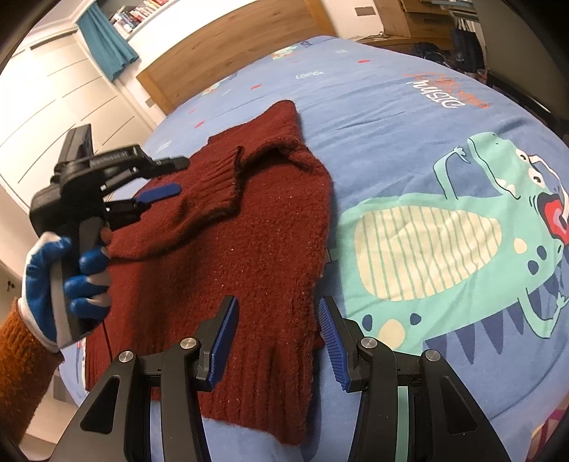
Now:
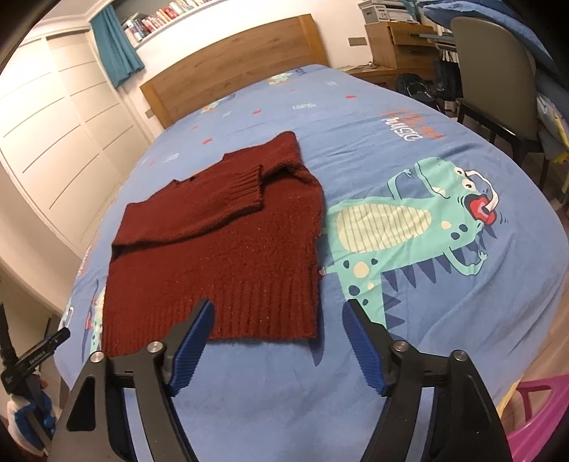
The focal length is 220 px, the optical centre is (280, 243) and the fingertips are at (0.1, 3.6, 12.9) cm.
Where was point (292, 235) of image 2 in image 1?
[279, 264]
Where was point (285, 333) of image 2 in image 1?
[261, 424]
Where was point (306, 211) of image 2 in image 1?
[301, 221]
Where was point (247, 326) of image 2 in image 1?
[211, 404]
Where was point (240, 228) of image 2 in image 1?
[209, 246]
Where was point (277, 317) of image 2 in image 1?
[250, 402]
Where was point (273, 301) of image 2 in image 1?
[246, 377]
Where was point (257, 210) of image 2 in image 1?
[229, 215]
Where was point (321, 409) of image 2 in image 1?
out of view
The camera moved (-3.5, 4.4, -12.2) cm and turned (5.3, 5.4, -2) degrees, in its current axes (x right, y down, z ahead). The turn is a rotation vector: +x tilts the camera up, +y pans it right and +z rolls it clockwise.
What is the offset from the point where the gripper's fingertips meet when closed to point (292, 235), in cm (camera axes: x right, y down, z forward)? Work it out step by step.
Match in image 1: (279, 264)
Lens distortion: small
With the camera's turn undone = (279, 264) rotated by (-5.3, -5.4, 2) degrees = (257, 285)
Shift in y = 285 − 235 = 50 px
Pixels from centre = 285 − 243 = 42 px
Depth = (focal length × move down − pixels from centre × move ahead) / shift = (220 × 4.4 − 42 × (-12.2)) / 50 = (968 − (-512.4)) / 50 = 1480.4 / 50 = 29.6 cm
Right of the camera = (x − centre x) × depth / focal length = (292 − 280) × 29.6 / 220 = 1.6 cm
Down from the camera = (y − centre y) × depth / focal length = (235 − 243) × 29.6 / 220 = -1.1 cm
From the fingertips = (right, down, depth) − fingertips = (1.6, -1.1, 29.6) − (0.1, 3.6, 12.9) = (1.5, -4.7, 16.7) cm
Between the fingers? no
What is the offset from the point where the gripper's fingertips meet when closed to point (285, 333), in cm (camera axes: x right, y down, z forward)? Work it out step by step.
Match in image 1: (261, 424)
Lens distortion: too large to triangulate
Depth by eye ≈ 22.7 cm
Right of the camera ≈ 0.5 cm
Down from the camera ≈ 9.8 cm
From the fingertips = (right, down, depth) − fingertips = (0.5, 9.8, 22.7) − (0.1, 3.6, 12.9) = (0.4, 6.2, 9.8) cm
Between the fingers? no
